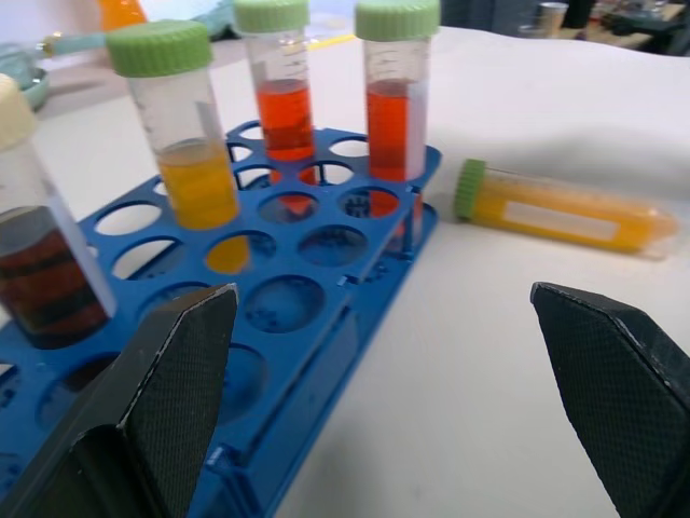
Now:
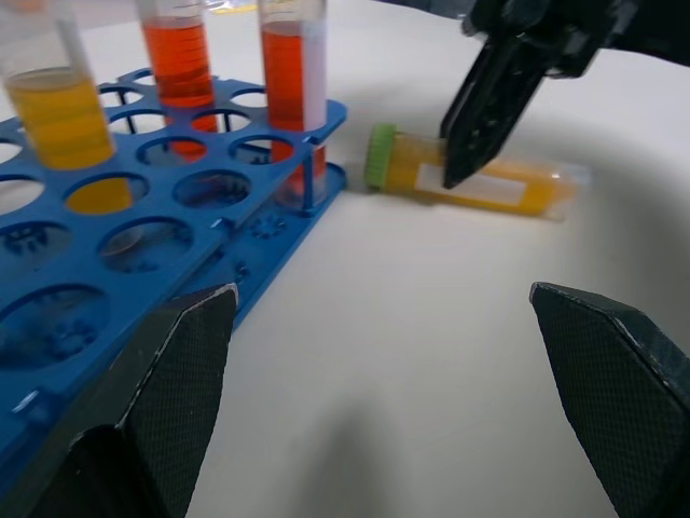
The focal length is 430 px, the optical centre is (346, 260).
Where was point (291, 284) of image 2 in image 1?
[398, 328]
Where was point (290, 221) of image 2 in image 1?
[390, 264]
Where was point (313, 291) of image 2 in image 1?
[419, 336]
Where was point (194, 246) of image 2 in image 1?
[327, 305]
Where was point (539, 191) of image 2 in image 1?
[635, 229]
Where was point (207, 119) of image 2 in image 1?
[309, 169]
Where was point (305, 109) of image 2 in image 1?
[407, 162]
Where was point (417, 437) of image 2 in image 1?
[539, 488]
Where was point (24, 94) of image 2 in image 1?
[173, 168]
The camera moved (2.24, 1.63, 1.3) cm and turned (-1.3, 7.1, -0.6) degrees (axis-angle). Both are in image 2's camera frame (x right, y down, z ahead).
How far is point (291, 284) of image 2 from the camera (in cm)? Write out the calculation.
In image 1: (398, 328)
Lens distortion: small
Without the rotation = (398, 328) rotated by (1.3, -7.1, 0.6) degrees = (344, 318)
Shift in x = 344 - 291 = 53 px
Pixels from centre = 344 - 346 = -2 px
Depth = (focal length * move right - pixels from centre * move ahead) / shift = (430 * 2.24 - (-2) * 1.3) / 53 = (963.2 - (-2.6)) / 53 = 965.8 / 53 = 18.2 cm
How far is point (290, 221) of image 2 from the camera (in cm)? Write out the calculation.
In image 1: (390, 264)
Lens distortion: small
Without the rotation = (390, 264) rotated by (1.3, -7.1, 0.6) degrees = (337, 254)
Shift in x = 337 - 290 = 47 px
Pixels from centre = 337 - 346 = -9 px
Depth = (focal length * move right - pixels from centre * move ahead) / shift = (430 * 2.24 - (-9) * 1.3) / 47 = (963.2 - (-11.7)) / 47 = 974.9 / 47 = 20.7 cm
